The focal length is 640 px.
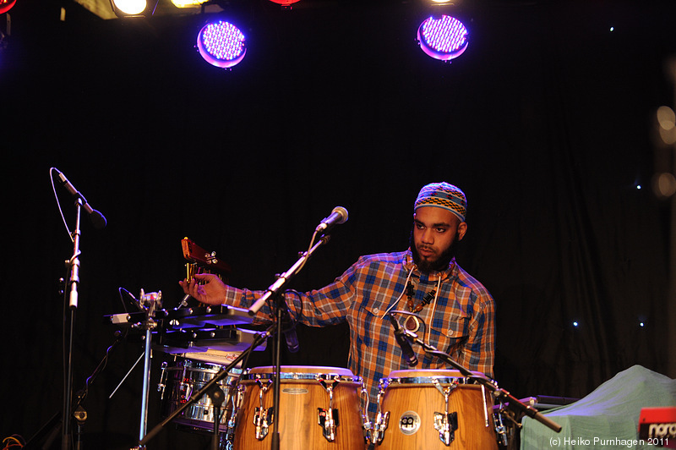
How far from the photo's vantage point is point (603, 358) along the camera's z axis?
162 inches

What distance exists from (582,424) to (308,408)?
1.32 meters

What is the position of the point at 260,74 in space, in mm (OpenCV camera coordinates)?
(-597, -1158, 4918)

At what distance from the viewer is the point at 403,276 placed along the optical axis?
3908 millimetres

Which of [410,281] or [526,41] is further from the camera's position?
[526,41]

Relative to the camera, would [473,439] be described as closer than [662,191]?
Yes

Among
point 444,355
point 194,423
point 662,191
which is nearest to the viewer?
point 444,355

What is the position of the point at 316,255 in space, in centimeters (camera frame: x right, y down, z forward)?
(-16, 22, 461)

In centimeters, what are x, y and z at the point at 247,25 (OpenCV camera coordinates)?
(-65, -143, 457)

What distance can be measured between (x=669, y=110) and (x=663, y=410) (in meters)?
2.17

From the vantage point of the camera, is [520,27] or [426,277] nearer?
[426,277]

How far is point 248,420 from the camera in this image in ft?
9.41

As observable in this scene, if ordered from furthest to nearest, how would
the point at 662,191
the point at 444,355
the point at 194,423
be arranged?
the point at 662,191 → the point at 194,423 → the point at 444,355

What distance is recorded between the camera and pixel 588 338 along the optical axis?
4.17 metres

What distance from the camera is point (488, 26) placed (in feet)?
15.3

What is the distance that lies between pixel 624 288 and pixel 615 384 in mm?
940

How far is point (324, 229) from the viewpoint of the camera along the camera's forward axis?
2.83 m

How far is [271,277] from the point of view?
15.2ft

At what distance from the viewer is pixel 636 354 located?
4086 millimetres

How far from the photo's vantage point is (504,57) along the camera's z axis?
4609 millimetres

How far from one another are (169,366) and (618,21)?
3788 millimetres

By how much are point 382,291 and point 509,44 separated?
6.90ft

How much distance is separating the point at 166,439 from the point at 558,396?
270cm
